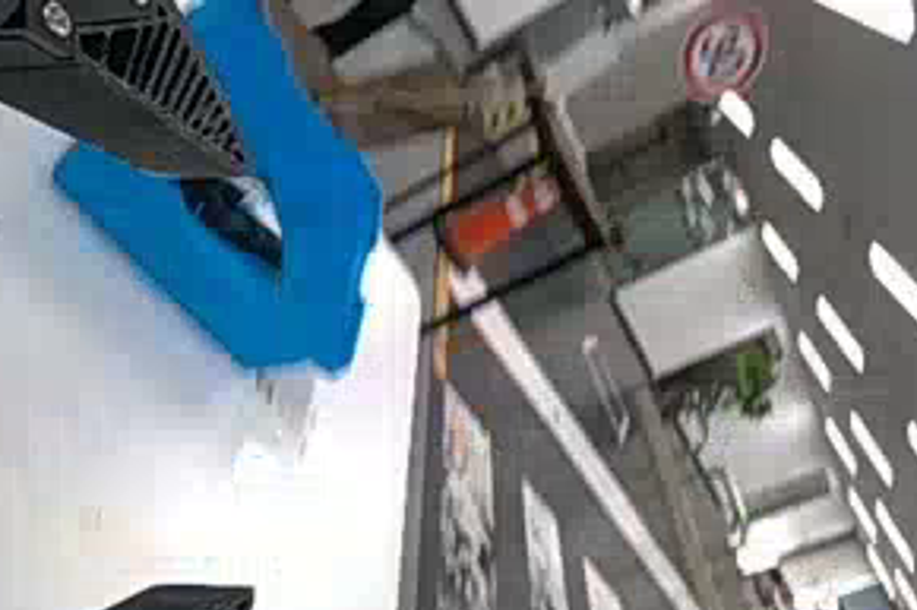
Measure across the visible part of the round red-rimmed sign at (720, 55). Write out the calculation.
Physical size ≈ 39.6 cm
Endpoints: (684, 55), (763, 55)
Size in the image = 763 - 684 = 79 px
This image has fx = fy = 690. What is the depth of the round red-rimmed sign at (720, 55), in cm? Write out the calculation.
Distance = focal length · physical size / size in the image = 690 · 39.6 / 79 = 345.9 cm
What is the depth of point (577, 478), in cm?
460.2
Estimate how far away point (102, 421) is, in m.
0.376
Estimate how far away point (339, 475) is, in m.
0.582
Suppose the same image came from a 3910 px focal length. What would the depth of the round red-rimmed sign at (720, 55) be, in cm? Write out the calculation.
Distance = focal length · physical size / size in the image = 3910 · 39.6 / 79 = 1959.9 cm
